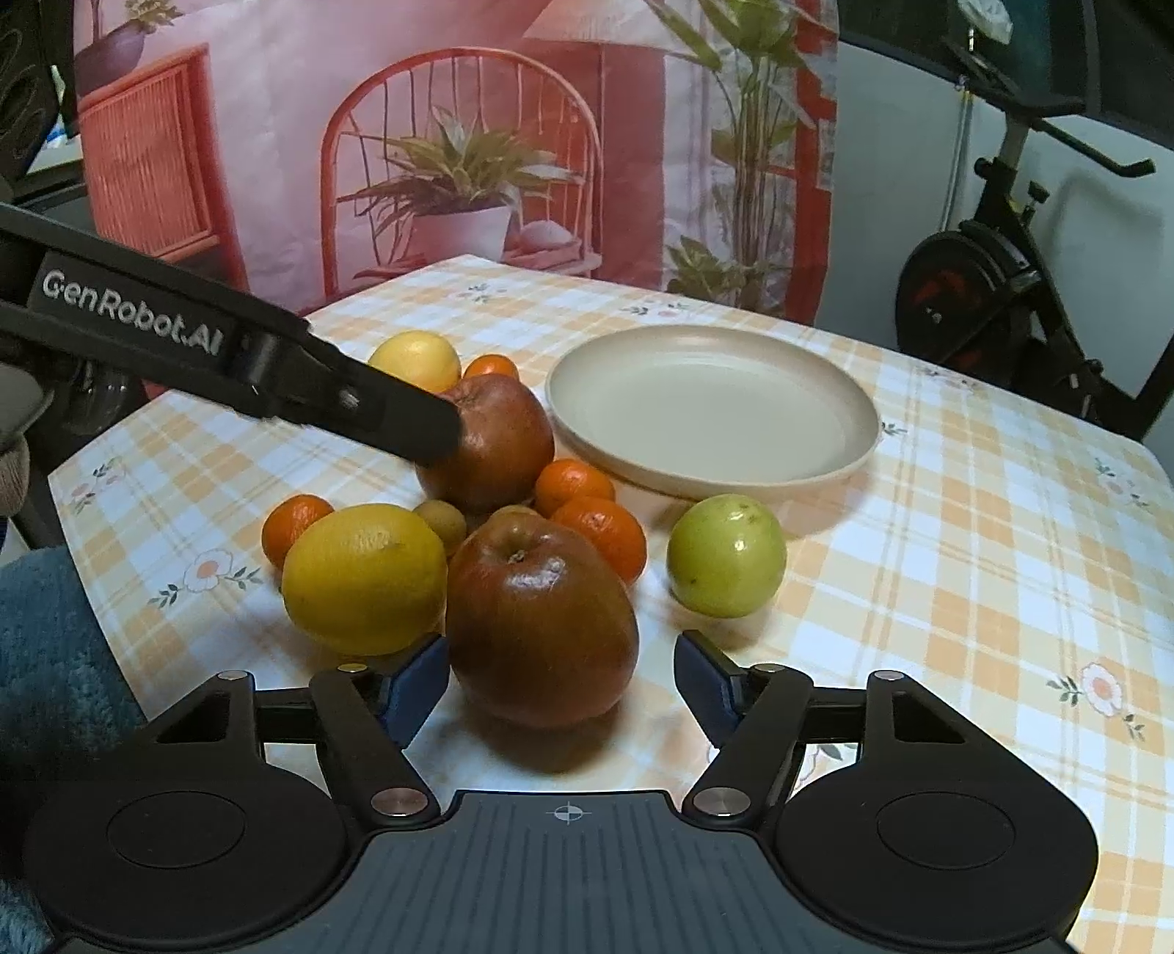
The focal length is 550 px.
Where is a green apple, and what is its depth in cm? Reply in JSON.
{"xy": [726, 553], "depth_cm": 18.5}
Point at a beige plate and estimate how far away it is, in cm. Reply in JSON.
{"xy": [712, 408], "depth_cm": 32.4}
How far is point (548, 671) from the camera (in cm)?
12.7
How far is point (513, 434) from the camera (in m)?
0.234
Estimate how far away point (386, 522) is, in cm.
17.9
